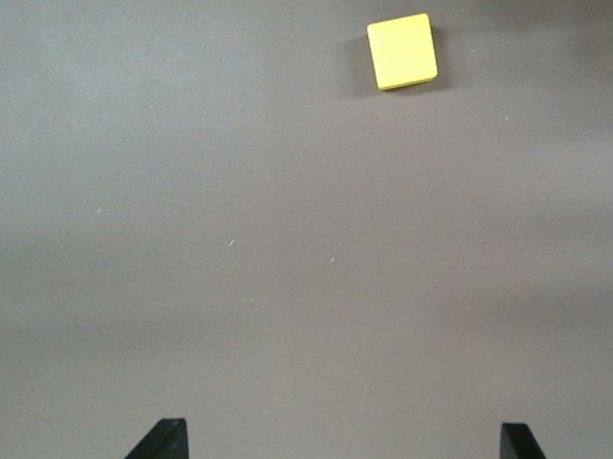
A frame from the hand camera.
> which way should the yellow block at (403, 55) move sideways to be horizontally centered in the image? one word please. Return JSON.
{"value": "left"}
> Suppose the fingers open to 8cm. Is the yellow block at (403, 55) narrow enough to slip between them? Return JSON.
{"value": true}
